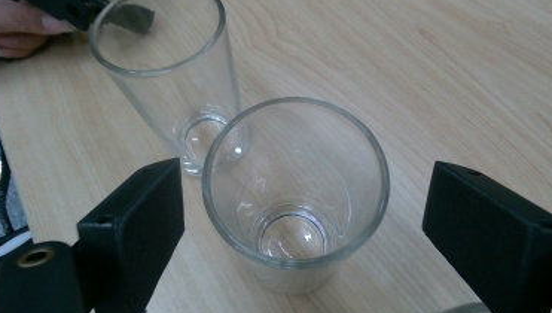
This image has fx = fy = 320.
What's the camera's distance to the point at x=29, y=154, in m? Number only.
0.248
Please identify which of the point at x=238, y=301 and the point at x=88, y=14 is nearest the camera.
point at x=238, y=301
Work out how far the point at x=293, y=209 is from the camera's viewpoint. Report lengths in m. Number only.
0.212
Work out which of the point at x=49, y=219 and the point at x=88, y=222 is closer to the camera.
point at x=88, y=222
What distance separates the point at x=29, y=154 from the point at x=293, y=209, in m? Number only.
0.210
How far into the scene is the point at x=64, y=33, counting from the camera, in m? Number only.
0.314
